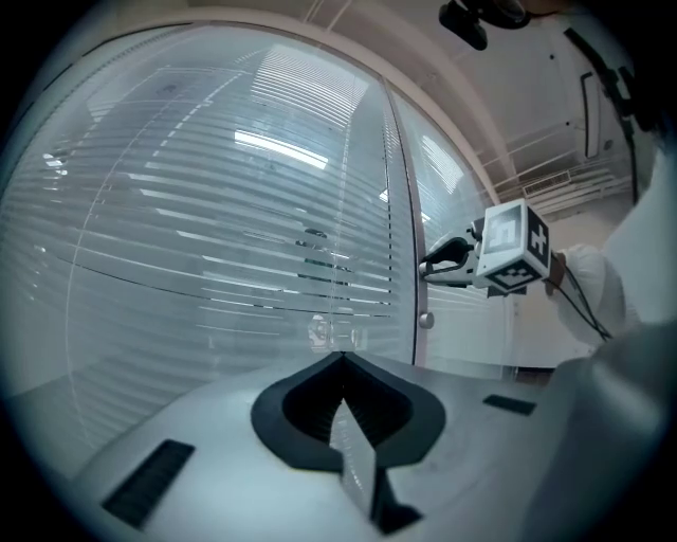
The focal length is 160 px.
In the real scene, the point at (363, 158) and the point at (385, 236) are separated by 7.2 in, point to point.
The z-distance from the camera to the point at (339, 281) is 8.8 in.
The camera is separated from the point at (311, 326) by 7.6 in.
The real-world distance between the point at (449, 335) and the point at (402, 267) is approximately 9.2 in.
